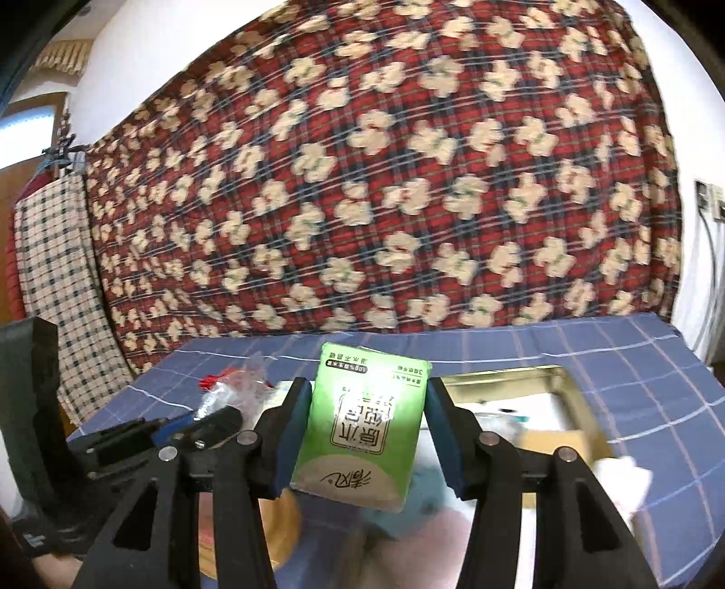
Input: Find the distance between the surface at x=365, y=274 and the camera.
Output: 0.489 m.
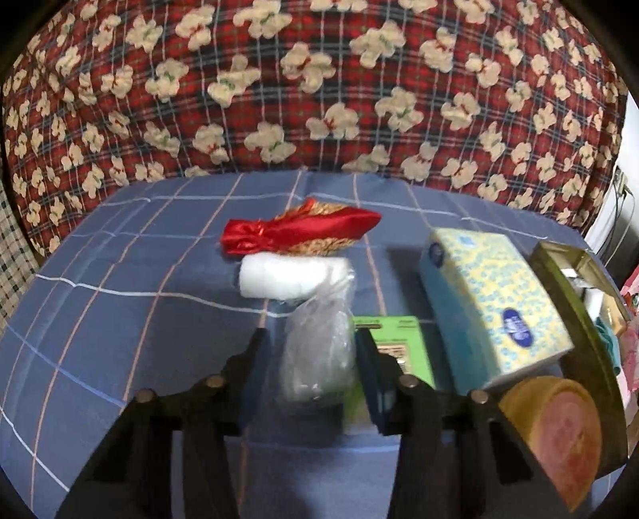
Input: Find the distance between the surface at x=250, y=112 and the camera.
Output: 0.285 m.
